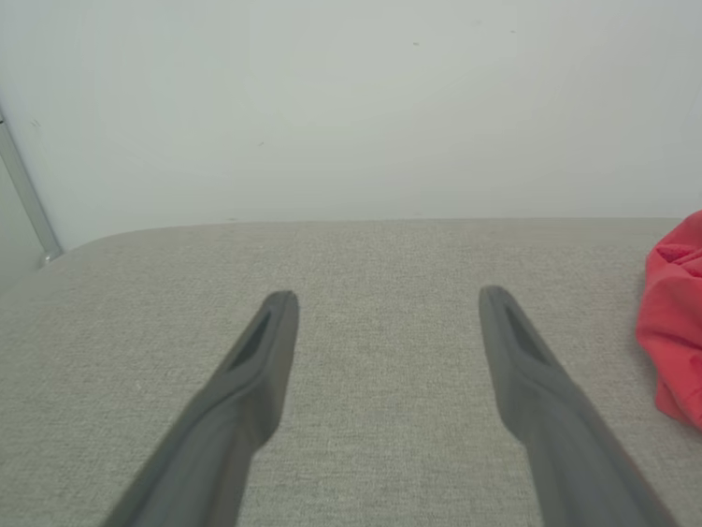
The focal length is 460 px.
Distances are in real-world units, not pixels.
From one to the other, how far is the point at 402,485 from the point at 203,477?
167 mm

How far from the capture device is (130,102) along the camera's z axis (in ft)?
2.100

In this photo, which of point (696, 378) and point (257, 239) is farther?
point (257, 239)

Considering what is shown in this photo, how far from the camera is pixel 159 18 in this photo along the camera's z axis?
1.911 ft

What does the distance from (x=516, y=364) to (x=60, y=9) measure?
2.352 feet

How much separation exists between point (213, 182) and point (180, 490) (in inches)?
25.89

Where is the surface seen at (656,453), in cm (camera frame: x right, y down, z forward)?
(15.0, 9.4, 20.5)

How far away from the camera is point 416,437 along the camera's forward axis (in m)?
0.230

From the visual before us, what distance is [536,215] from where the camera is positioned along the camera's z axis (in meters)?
0.636

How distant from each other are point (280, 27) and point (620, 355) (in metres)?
0.523

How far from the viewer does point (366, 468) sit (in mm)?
220

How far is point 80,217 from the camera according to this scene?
2.430 ft

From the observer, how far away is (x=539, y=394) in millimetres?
71

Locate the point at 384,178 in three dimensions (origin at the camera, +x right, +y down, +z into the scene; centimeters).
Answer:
(4.8, -11.9, 64.4)

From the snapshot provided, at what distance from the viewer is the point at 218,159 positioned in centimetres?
66.4

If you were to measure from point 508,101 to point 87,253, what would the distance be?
0.512 m

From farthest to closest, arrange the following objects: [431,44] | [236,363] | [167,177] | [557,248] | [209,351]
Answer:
1. [167,177]
2. [431,44]
3. [557,248]
4. [209,351]
5. [236,363]

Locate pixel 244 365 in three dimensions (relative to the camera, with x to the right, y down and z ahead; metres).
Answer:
(-0.019, 0.018, 0.085)

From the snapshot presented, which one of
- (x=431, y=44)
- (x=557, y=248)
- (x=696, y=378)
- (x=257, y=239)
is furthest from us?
(x=431, y=44)

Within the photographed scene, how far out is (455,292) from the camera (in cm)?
33.7

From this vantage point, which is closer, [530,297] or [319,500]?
[319,500]

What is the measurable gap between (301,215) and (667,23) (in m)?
0.536
